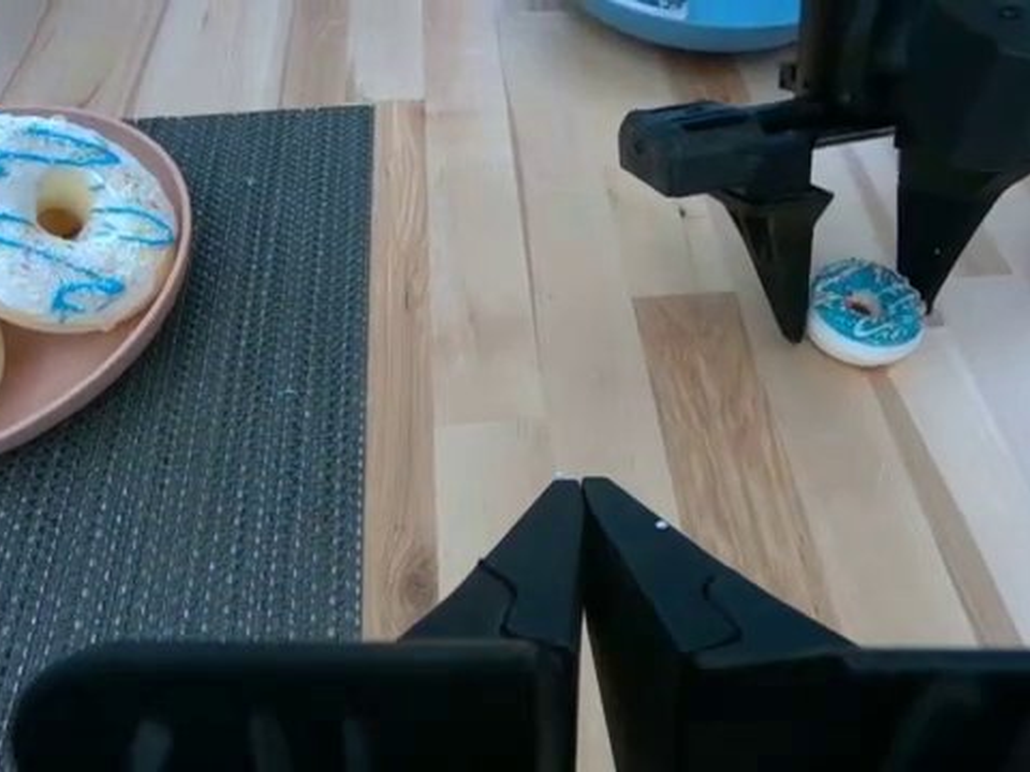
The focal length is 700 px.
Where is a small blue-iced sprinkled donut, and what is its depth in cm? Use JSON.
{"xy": [867, 303], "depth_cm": 28.2}
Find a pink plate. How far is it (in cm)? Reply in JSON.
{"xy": [61, 372], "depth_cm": 27.3}
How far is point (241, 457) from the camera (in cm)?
26.1
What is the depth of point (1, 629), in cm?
22.7
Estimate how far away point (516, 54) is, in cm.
39.9
